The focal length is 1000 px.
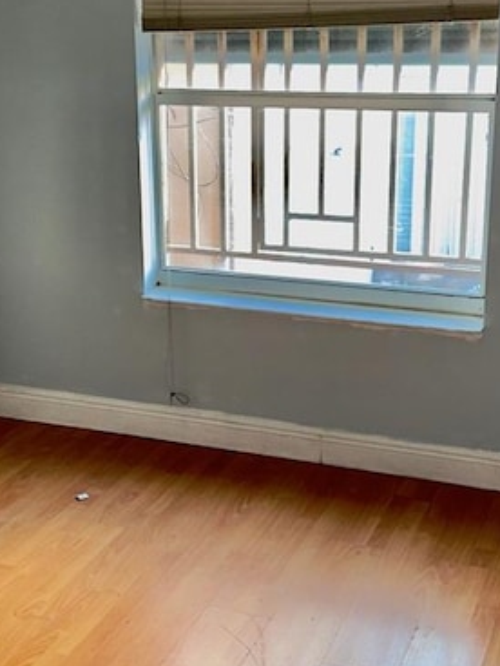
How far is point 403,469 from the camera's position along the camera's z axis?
3.52 meters

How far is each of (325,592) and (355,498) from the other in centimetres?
57

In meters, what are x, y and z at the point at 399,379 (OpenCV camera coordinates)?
(0.51, 0.15, 3.44)

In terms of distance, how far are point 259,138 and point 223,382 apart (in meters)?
0.90

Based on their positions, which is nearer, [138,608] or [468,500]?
[138,608]

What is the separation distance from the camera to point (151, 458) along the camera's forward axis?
12.1 feet

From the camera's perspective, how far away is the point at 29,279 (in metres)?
3.87

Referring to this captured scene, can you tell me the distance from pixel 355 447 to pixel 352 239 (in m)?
0.74

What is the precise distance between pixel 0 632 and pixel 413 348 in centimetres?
158

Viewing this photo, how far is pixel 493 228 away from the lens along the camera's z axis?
3182 mm

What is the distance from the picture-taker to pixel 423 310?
3427 millimetres

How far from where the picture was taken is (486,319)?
3269 mm

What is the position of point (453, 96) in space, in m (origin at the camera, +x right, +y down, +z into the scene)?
(0.65, -0.76, 3.19)

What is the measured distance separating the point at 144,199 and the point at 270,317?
2.06ft

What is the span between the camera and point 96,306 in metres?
3.79

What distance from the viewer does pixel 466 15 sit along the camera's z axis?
304cm

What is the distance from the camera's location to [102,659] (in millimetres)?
2580

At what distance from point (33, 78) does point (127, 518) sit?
162 cm

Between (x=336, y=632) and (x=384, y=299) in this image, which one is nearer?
(x=336, y=632)

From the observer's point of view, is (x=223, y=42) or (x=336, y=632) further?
(x=223, y=42)

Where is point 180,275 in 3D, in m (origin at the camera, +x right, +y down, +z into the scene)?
(-0.26, -0.22, 3.75)
